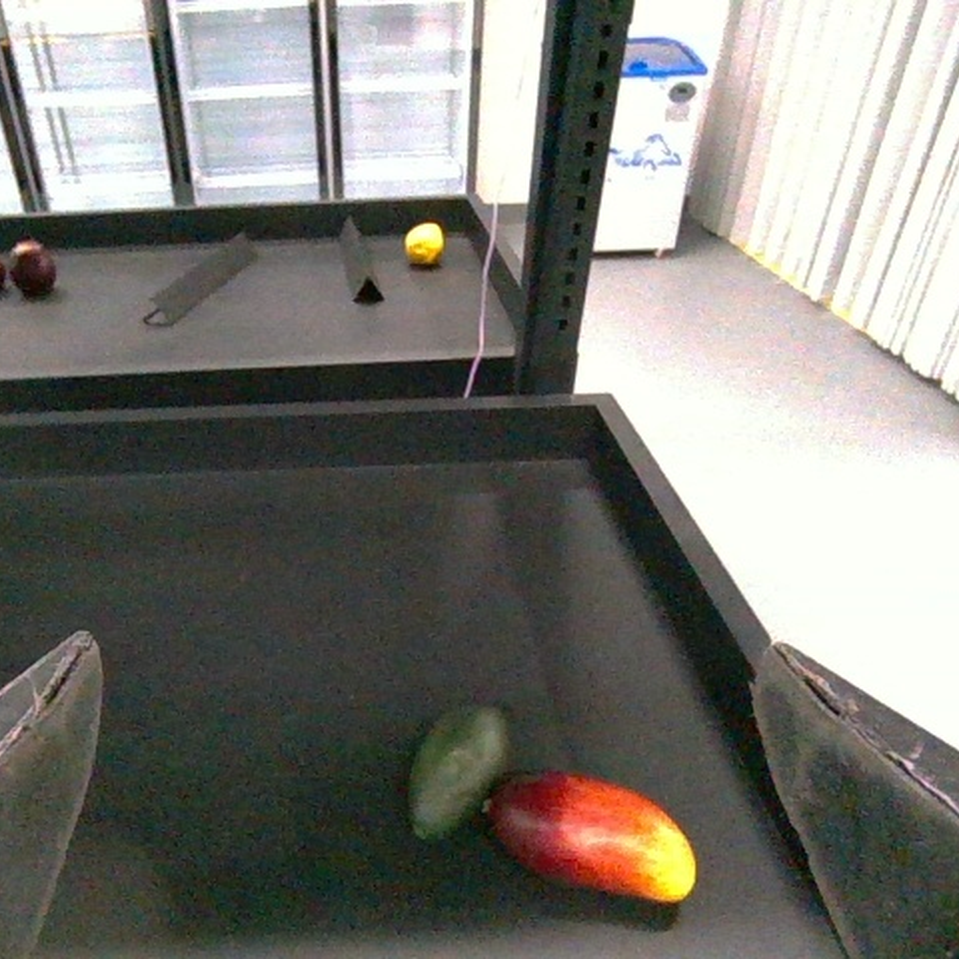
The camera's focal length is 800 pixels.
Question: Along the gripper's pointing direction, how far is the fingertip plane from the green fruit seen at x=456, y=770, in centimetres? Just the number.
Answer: 26.5

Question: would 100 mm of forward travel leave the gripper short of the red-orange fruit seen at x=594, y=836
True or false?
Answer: True

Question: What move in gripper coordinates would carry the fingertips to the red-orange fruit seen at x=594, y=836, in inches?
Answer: right 4.9, down 13.0, forward 8.6

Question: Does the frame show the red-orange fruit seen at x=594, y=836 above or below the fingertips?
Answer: Below

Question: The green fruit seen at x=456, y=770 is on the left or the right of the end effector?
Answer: right

